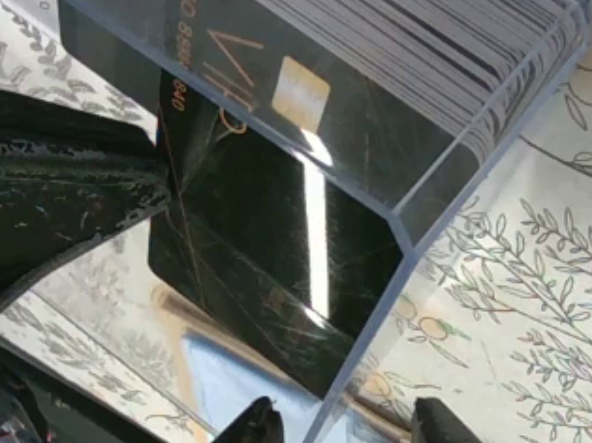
* **nearer to lens (point (124, 158) / point (2, 23)):** Point (124, 158).
* **camera range to point (572, 194):** 0.158 meters.
* **point (339, 21) camera range:** 0.122 meters.
* **point (318, 335) distance from lens:** 0.162 meters.
* **real distance point (318, 335) to point (339, 21):** 0.065 meters.
* **point (2, 23)–point (124, 158) distance:** 0.120 meters.
* **point (514, 134) range from camera:** 0.128 meters.
